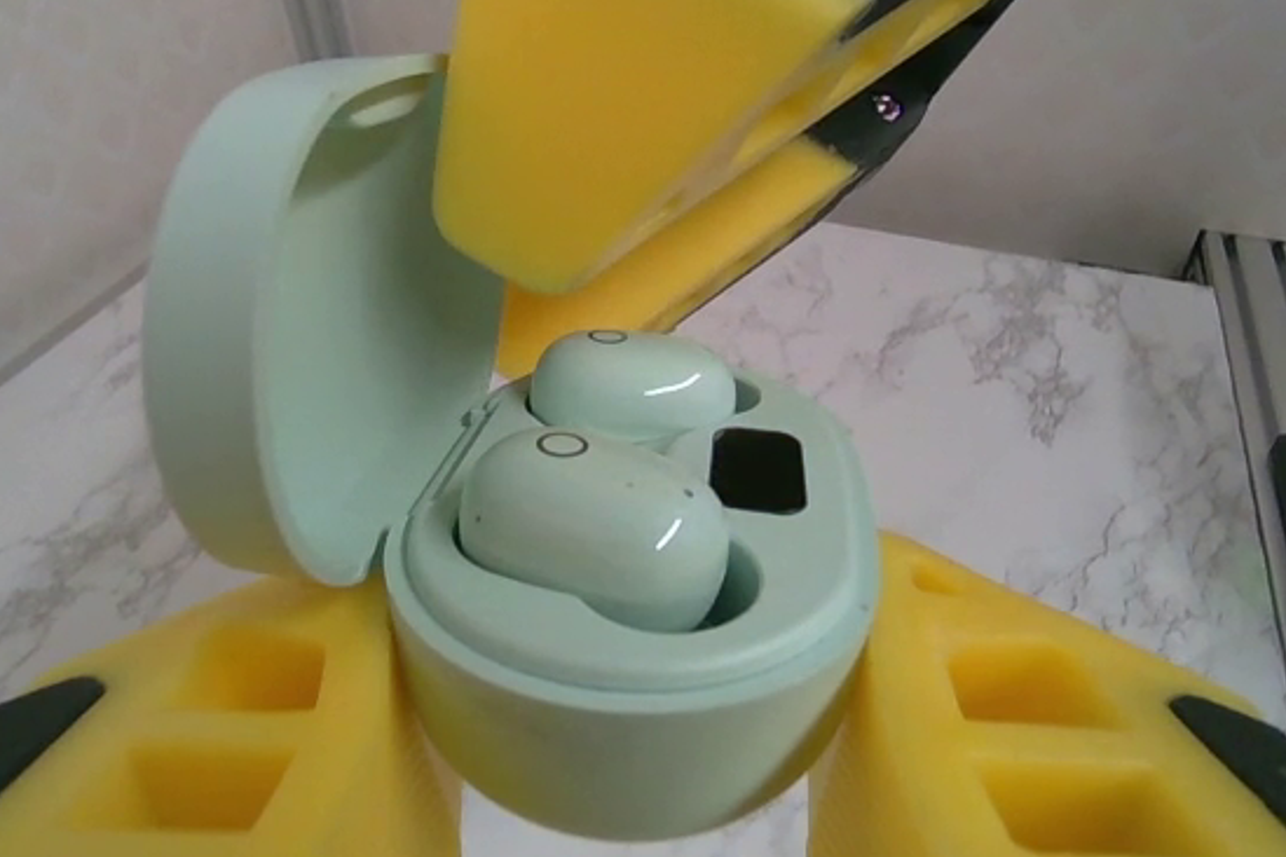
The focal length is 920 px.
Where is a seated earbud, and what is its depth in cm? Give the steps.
Pixel: (586, 516)
Edge pixels: (472, 470), (724, 573)
Size in the image = sqrt((724 - 472)^2 + (573 - 470)^2) = 272 px
True size ≈ 2.0 cm
Distance from the camera = focal length * true size / size in the image = 920 * 2.0 / 272 = 6.8 cm
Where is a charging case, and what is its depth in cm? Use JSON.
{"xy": [326, 415], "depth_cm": 7.8}
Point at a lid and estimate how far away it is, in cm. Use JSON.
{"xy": [319, 333], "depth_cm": 7.7}
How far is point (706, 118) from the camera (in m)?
0.073
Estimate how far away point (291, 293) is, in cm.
7.2
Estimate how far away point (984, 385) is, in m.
0.532
